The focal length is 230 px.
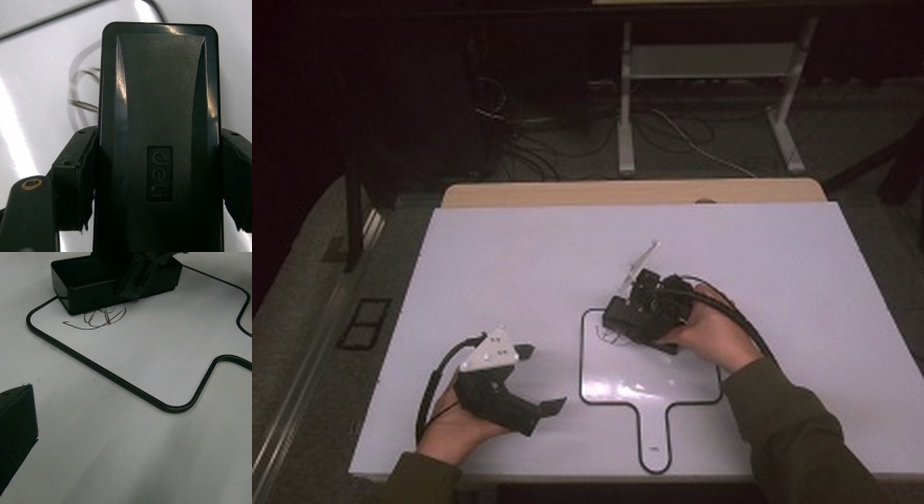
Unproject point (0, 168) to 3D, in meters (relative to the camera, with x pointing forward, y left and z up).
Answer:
(0.114, 0.062, -0.021)

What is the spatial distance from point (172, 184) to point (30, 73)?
3.67 inches

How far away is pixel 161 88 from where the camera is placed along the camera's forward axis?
0.263 ft

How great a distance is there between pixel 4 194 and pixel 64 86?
62 millimetres

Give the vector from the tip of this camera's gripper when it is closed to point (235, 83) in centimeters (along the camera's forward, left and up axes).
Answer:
(1.5, -5.0, 3.3)

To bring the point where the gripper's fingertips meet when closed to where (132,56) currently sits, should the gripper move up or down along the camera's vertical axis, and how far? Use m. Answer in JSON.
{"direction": "up", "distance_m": 0.034}

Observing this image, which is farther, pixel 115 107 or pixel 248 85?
pixel 248 85

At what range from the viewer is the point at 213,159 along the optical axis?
3.06 inches

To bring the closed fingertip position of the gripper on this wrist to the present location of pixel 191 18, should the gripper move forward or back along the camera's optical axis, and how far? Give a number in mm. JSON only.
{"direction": "forward", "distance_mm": 20}

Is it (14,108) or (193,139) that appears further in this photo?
(14,108)

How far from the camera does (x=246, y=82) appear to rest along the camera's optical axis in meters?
0.127

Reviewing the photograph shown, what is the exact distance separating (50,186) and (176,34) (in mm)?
67

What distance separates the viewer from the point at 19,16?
12.8cm

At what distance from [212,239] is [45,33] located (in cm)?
12.5

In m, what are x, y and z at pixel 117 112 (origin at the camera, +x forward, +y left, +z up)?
(0.080, 0.003, 0.005)

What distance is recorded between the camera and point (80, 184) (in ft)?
0.209

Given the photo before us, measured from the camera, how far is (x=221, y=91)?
12.6 cm

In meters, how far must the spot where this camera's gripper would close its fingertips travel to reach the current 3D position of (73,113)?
0.042

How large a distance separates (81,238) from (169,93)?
7.3 cm

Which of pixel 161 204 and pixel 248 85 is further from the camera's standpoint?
pixel 248 85

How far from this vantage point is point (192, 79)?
0.080 m

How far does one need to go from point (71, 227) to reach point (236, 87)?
0.365ft

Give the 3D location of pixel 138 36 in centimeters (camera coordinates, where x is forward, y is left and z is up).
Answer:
(8.3, -0.4, 3.3)

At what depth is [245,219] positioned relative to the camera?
0.216 ft

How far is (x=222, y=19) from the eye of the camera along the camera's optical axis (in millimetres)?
132
